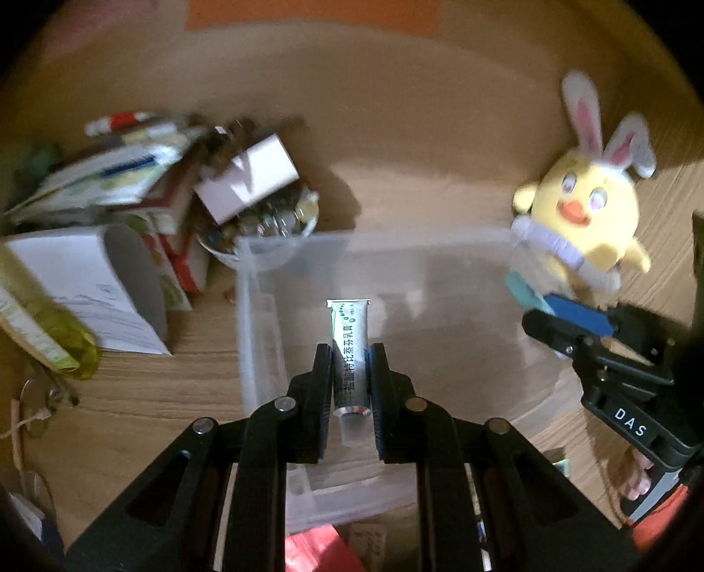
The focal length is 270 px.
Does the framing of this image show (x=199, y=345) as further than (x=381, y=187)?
No

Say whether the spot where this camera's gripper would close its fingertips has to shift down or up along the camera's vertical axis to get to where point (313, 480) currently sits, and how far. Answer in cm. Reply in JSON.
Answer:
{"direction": "down", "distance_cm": 9.5}

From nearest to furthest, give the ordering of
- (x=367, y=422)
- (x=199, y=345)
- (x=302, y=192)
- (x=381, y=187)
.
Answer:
(x=367, y=422) < (x=199, y=345) < (x=302, y=192) < (x=381, y=187)

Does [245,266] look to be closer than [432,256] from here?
Yes

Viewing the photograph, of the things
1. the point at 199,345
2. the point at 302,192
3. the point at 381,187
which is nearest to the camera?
the point at 199,345

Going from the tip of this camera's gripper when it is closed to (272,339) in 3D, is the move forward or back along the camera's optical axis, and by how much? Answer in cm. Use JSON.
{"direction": "forward", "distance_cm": 5.8}

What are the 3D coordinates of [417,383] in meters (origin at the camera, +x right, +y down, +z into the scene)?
(0.051, 0.077, 0.195)

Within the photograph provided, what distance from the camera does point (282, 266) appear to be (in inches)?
7.21

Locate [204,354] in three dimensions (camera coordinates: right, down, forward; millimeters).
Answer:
(-117, 55, 187)

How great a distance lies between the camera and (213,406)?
16.5cm

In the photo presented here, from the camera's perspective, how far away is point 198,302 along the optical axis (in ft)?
0.701

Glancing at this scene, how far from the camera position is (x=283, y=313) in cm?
21.6

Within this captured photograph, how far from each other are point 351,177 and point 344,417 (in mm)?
238

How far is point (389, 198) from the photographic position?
0.298m

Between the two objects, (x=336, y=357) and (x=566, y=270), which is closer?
(x=336, y=357)

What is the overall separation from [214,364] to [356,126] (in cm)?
24.1

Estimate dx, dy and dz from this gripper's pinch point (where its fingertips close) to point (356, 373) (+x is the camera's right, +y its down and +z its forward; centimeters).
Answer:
(0.2, 0.0, -2.8)

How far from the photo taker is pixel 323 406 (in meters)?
0.076

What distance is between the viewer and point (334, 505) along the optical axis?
0.442ft

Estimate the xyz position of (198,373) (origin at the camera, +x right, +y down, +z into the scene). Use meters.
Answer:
(-0.118, 0.069, 0.177)

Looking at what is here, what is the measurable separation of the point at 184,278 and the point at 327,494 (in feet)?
0.625

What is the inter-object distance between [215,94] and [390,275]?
8.64 inches

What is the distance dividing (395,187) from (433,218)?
7.8 centimetres

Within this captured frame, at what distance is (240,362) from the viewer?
0.114 metres

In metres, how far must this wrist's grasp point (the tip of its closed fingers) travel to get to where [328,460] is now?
0.088

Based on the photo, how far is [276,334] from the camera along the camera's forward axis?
19.8 centimetres

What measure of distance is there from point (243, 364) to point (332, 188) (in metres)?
0.214
